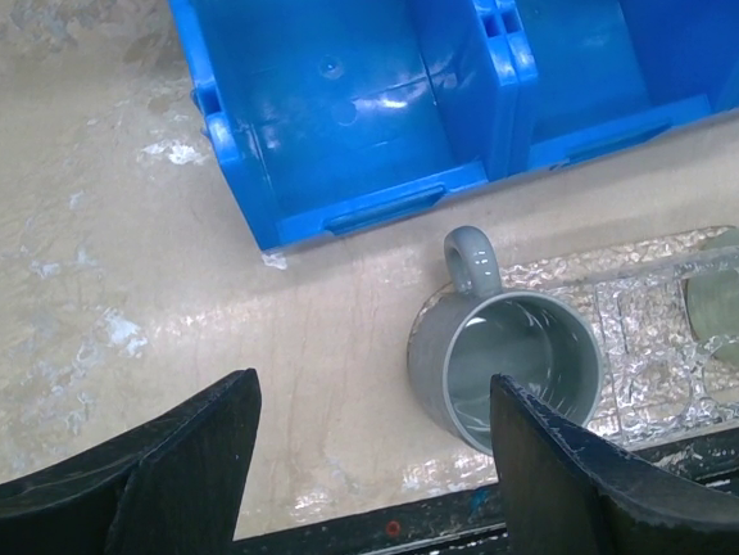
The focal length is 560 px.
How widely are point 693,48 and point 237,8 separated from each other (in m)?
0.296

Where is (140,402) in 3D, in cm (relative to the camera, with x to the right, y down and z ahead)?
(-14.8, 8.1, 36.5)

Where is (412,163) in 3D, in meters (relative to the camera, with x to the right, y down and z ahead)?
(0.030, -0.077, 0.380)

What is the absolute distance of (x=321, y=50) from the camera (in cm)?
38.0

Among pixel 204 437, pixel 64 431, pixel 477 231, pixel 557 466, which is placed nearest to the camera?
pixel 557 466

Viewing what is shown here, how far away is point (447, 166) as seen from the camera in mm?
381

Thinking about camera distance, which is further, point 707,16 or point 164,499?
point 707,16

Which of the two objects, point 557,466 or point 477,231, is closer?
point 557,466

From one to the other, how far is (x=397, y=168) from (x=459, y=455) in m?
0.201

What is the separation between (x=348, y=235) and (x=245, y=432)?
25.3 centimetres

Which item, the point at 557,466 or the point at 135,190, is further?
the point at 135,190

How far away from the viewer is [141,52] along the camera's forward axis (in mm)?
377

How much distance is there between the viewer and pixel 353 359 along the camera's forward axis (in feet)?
1.224

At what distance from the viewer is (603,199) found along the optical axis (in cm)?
38.8

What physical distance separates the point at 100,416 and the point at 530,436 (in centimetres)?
33.9

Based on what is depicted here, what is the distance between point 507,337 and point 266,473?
18.4 centimetres

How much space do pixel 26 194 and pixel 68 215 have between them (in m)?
0.029

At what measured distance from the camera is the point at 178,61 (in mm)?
378

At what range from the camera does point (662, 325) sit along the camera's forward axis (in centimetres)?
38.2

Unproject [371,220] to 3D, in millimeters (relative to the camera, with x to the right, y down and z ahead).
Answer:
(2, -34, 330)

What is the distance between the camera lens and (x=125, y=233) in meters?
0.370

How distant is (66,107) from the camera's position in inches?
14.69

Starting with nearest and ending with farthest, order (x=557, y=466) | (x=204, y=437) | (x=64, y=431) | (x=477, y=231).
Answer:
1. (x=557, y=466)
2. (x=204, y=437)
3. (x=477, y=231)
4. (x=64, y=431)
